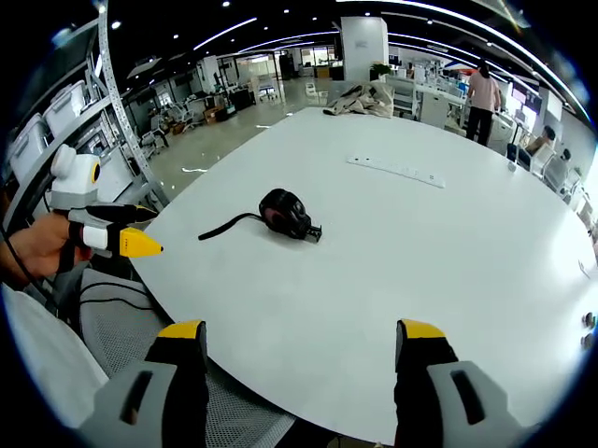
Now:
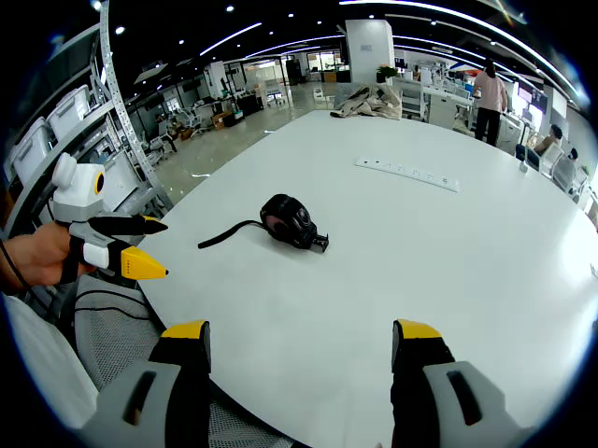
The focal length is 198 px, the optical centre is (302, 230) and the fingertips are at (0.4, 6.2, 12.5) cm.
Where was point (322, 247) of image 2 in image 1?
[316, 237]
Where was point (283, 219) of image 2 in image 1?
[281, 212]
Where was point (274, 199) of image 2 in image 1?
[272, 193]
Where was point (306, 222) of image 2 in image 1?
[302, 214]
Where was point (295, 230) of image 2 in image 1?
[292, 221]
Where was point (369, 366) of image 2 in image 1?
[364, 352]
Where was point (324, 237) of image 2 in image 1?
[318, 228]
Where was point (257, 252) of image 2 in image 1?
[255, 243]
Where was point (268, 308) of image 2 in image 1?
[267, 295]
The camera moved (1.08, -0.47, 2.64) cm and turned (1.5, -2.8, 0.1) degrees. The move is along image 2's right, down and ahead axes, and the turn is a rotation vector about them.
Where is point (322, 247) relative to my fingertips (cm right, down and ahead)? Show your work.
In image 1: (316, 237)
Lens distortion: small
Corrected for the turn = (316, 237) rotated by (-1.5, 2.8, -0.1) degrees = (326, 242)
Shift in y = 242 − 247 = -5 px, too small to triangulate
Depth by eye ≈ 33.0 cm
Right of the camera = (x − centre x) × depth / focal length = (322 − 302) × 33.0 / 198 = 3.3 cm
Down from the camera = (y − centre y) × depth / focal length = (247 − 230) × 33.0 / 198 = 2.8 cm
Offset = (right, down, depth) − fingertips = (3.3, 2.8, 33.0) − (0.4, 6.2, 12.5) = (2.9, -3.4, 20.5) cm
Between the fingers? no
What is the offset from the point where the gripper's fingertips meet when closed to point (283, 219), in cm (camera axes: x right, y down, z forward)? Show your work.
In image 1: (281, 212)
Lens distortion: small
Corrected for the turn = (281, 212) rotated by (-1.5, 2.8, -0.1) degrees = (291, 217)
Shift in x = 291 − 283 = 8 px, too small to triangulate
Depth by eye ≈ 30.8 cm
Right of the camera = (x − centre x) × depth / focal length = (283 − 302) × 30.8 / 198 = -3.0 cm
Down from the camera = (y − centre y) × depth / focal length = (219 − 230) × 30.8 / 198 = -1.7 cm
Offset = (right, down, depth) − fingertips = (-3.0, -1.7, 30.8) − (0.4, 6.2, 12.5) = (-3.4, -7.9, 18.3) cm
Between the fingers? no
